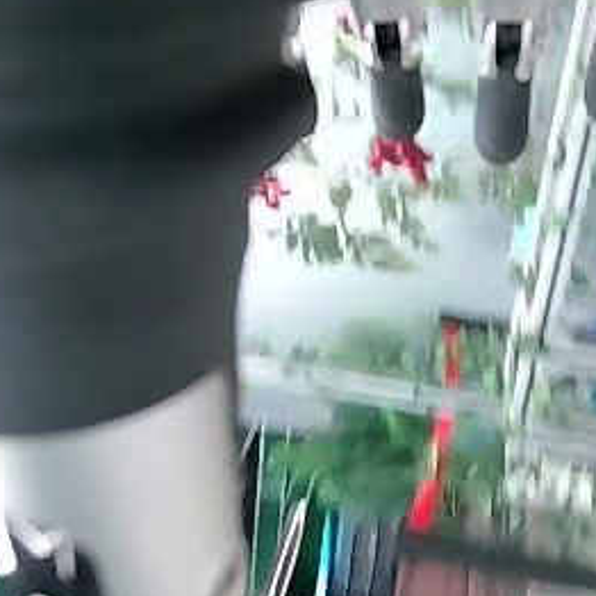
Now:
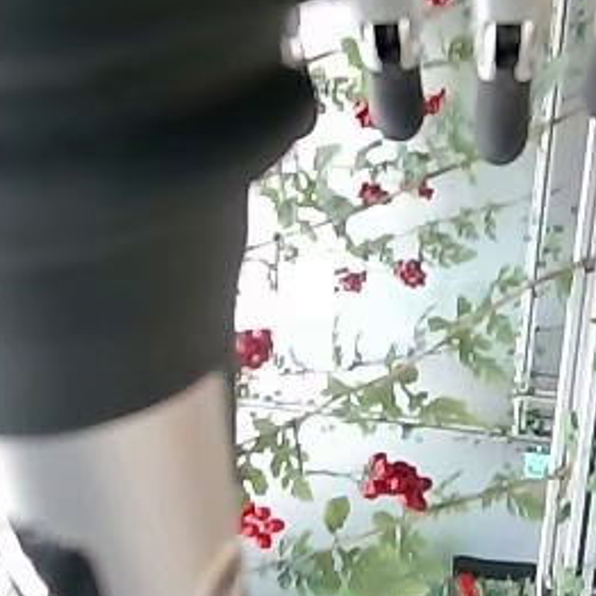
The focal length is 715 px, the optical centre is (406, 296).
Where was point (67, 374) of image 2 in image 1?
on the gripper
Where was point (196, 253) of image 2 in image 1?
on the gripper
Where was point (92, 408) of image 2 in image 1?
on the gripper
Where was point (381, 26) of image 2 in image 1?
on the gripper
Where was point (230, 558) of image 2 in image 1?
on the gripper
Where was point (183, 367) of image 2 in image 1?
on the gripper
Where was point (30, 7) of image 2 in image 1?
on the gripper
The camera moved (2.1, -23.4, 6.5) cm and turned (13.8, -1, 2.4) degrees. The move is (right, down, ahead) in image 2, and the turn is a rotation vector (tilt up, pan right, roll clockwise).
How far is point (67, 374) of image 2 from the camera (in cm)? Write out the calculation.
Match in image 1: it moves with the camera, so can't triangulate
Depth by eye ≈ 6.5 cm
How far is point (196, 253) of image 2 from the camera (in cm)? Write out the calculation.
Match in image 1: it moves with the camera, so can't triangulate
Depth by eye ≈ 6.6 cm
